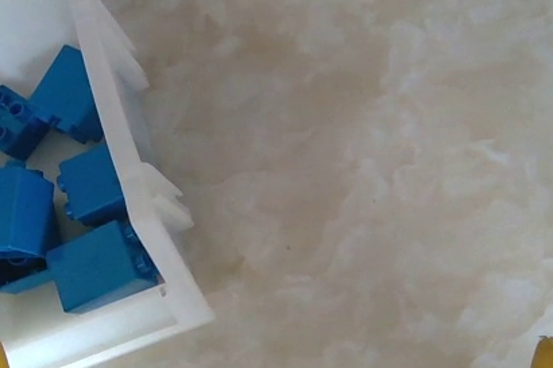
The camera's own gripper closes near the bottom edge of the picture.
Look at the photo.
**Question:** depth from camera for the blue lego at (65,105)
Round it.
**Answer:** 28 centimetres

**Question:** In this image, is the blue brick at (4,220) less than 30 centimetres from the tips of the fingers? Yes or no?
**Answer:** yes

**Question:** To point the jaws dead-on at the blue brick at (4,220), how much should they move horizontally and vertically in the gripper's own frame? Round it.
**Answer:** left 12 centimetres, down 5 centimetres

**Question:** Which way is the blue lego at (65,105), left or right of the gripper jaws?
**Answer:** left

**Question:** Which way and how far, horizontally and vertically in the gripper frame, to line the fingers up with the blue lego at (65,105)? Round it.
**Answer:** left 11 centimetres, down 2 centimetres

